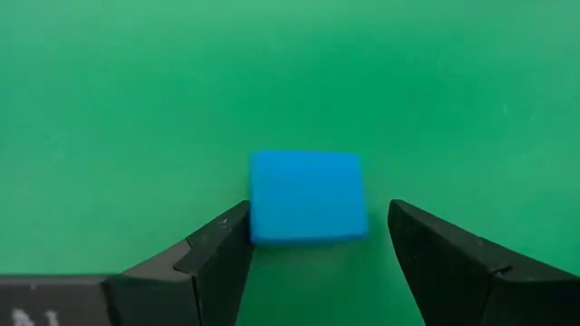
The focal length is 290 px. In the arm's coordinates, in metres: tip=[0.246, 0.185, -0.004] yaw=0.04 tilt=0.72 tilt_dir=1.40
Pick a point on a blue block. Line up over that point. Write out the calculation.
Blue block: pixel (306, 199)
Going straight down, the gripper lands at: (319, 216)
Gap right in the picture ≈ -0.008 m
Gap up in the picture ≈ 0.004 m
Picture right, in the arm's axes = (cos(yaw), sin(yaw)) = (cos(0.04), sin(0.04)) = (0.999, 0.040)
Picture up, in the arm's axes = (-sin(yaw), cos(yaw)) = (-0.040, 0.999)
Move = gap right × picture right + gap up × picture up = -0.008 × (0.999, 0.040) + 0.004 × (-0.040, 0.999) = (-0.008, 0.004) m
New position = tip + move = (0.246, 0.185) + (-0.008, 0.004) = (0.238, 0.189) m
Distance to move = √((-0.008)² + 0.004²) = 0.009 m
Already lined up (within 0.02 m)? 0.009 < 0.02, so yes
